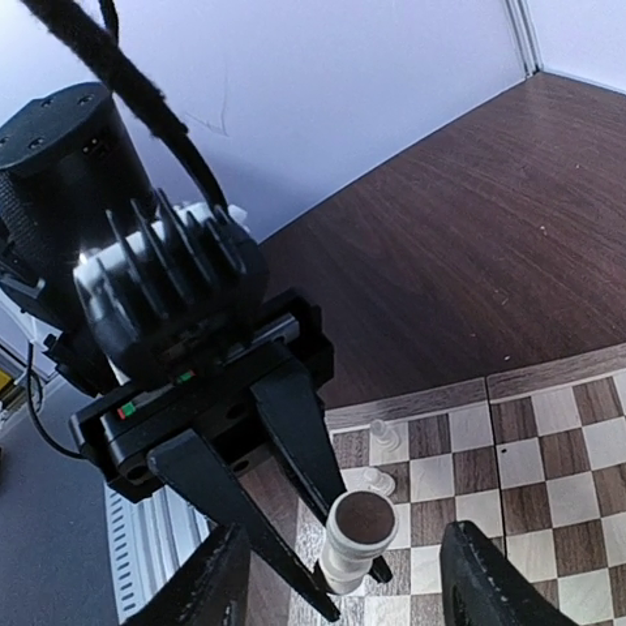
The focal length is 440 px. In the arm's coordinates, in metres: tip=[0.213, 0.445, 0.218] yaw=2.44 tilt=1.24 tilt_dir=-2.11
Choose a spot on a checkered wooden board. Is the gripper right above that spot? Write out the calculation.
Checkered wooden board: pixel (570, 475)
Where the gripper would land: (357, 552)
Error right in the picture ≈ 0.069 m
Error up in the picture ≈ 0.066 m
Picture right, in the arm's axes = (cos(yaw), sin(yaw)) = (cos(2.44), sin(2.44)) = (-0.764, 0.645)
Picture up, in the arm's axes = (-sin(yaw), cos(yaw)) = (-0.645, -0.764)
Move = error right × picture right + error up × picture up = 0.069 × (-0.764, 0.645) + 0.066 × (-0.645, -0.764) = (-0.095, -0.006) m
Goal = tip + move = (0.213, 0.445) + (-0.095, -0.006) = (0.118, 0.439) m
Distance to move = √((-0.095)² + (-0.006)²) = 0.095 m
Lined up (within 0.02 m)? 0.095 ≥ 0.02, so no
